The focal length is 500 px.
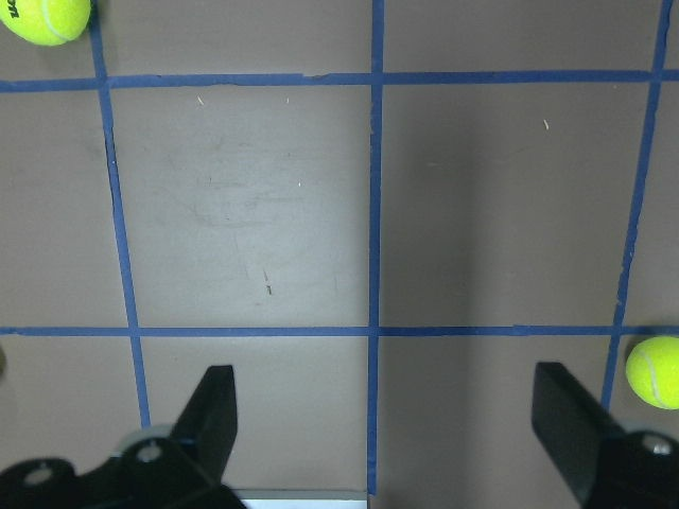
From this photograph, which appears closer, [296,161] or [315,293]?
[296,161]

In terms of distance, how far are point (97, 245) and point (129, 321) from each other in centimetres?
8.3

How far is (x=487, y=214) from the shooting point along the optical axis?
46.2 centimetres

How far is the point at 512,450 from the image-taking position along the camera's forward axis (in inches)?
21.06

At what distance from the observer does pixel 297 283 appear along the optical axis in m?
0.484

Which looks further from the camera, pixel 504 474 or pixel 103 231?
pixel 504 474

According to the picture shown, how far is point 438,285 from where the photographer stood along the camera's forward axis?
48.3 cm

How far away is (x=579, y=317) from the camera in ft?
1.610

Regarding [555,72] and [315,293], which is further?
[315,293]

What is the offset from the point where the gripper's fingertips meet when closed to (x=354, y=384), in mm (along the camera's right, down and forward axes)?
(-5, 98, 356)

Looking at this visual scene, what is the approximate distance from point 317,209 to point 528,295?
0.727ft

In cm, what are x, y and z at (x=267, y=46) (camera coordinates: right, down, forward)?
(-6.9, -17.7, 42.3)

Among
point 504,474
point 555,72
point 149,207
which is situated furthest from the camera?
point 504,474

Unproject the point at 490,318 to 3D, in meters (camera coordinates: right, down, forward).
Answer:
(0.141, 0.065, 0.492)

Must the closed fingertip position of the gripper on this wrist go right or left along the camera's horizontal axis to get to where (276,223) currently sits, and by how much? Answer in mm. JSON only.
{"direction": "left", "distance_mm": 79}

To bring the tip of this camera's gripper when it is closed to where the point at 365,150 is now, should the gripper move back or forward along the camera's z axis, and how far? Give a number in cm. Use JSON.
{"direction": "forward", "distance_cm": 28.8}

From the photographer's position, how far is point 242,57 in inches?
16.78

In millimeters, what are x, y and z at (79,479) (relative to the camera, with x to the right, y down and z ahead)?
(-54, 45, 98)

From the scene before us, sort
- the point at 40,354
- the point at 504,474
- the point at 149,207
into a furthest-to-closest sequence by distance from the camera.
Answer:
the point at 504,474
the point at 40,354
the point at 149,207

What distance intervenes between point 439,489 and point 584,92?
1.419ft

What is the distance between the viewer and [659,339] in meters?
0.471

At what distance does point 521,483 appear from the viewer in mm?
547

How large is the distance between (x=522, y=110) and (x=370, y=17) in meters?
0.154

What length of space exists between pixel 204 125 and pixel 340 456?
369mm

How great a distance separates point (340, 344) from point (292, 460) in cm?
15.1

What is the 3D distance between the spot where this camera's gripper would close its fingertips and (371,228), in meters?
0.315

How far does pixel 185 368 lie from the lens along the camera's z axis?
20.17 inches
